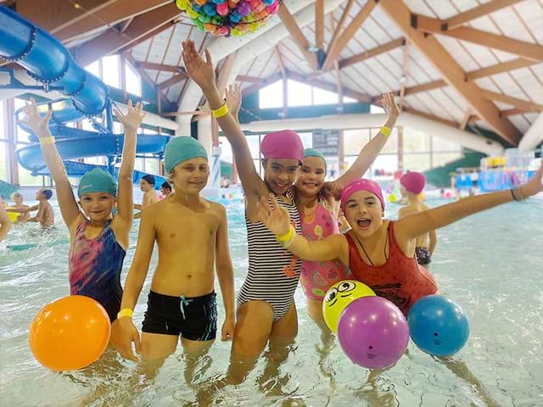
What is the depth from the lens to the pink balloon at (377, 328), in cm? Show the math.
Edge pixels: (336, 332), (409, 332)
Actual size parallel to the image plane: about 29.9 cm
Size in the image = 409 - 336 = 73 px
Focal length: about 410 px
Depth = focal length * actual size / size in the image = 410 * 29.9 / 73 = 167.9 cm
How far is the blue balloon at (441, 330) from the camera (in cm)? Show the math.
Edge pixels: (408, 326), (469, 326)
Actual size parallel to the image plane: about 29.4 cm
Size in the image = 469 - 408 = 61 px
Depth = focal length * actual size / size in the image = 410 * 29.4 / 61 = 197.6 cm
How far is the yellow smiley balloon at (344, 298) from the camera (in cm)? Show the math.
Edge pixels: (326, 326), (367, 285)
Actual size parallel to the image plane: about 27.6 cm
Size in the image = sqrt((367 - 326)^2 + (326 - 285)^2) = 58 px
Depth = focal length * actual size / size in the image = 410 * 27.6 / 58 = 195.1 cm
